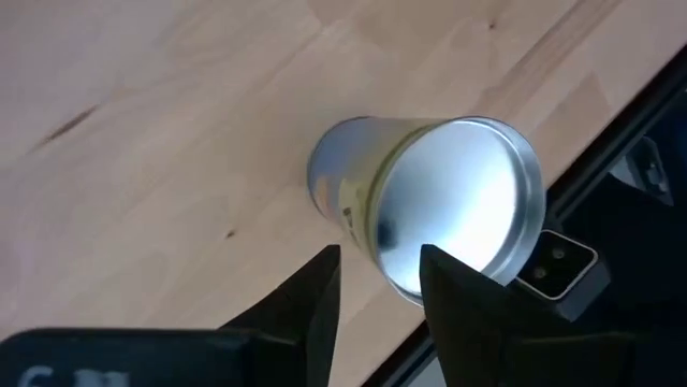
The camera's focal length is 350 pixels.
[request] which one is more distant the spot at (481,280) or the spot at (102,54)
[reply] The spot at (102,54).
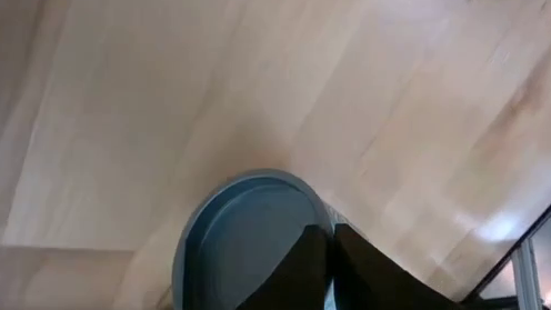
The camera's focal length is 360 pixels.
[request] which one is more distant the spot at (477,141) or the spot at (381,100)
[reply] The spot at (477,141).
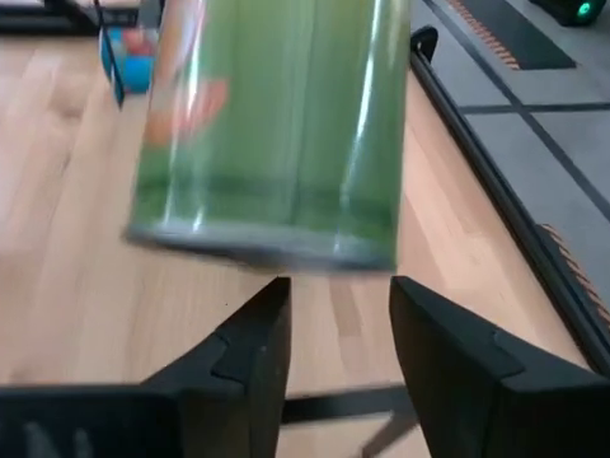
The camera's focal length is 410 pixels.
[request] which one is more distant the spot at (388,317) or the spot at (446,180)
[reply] The spot at (446,180).
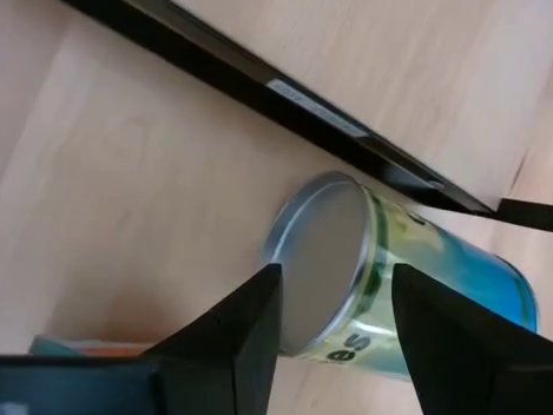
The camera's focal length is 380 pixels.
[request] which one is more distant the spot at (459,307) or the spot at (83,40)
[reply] The spot at (83,40).
